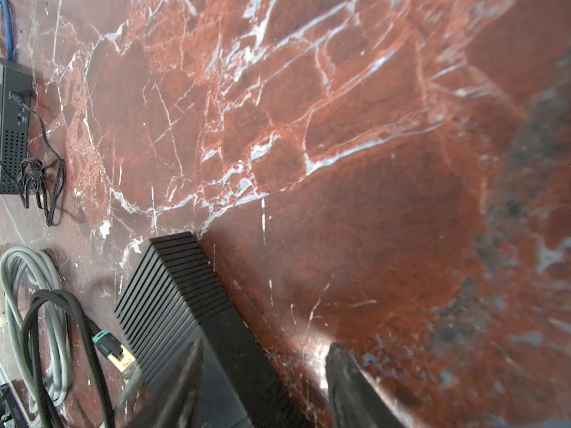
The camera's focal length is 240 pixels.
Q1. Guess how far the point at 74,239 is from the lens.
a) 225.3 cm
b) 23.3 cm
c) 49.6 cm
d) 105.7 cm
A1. b

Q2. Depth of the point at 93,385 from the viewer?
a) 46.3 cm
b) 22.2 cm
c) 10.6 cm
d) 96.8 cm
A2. b

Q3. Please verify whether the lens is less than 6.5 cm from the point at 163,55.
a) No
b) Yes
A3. a

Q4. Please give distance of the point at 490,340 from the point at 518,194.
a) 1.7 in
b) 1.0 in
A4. a

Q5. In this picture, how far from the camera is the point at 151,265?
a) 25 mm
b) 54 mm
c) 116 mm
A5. c

